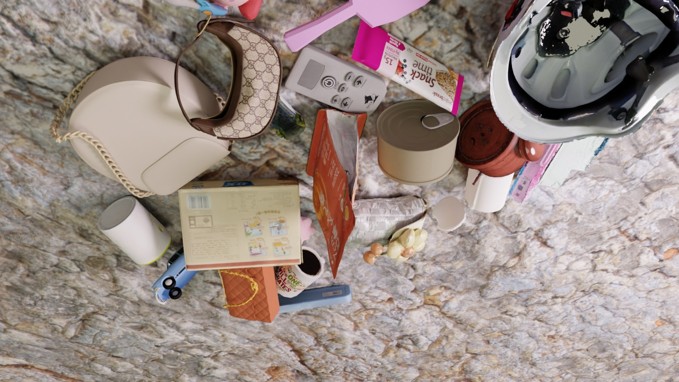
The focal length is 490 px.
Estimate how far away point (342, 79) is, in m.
0.74
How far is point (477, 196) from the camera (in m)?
0.84
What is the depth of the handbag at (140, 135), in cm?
73.4
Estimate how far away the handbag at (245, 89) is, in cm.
67.0
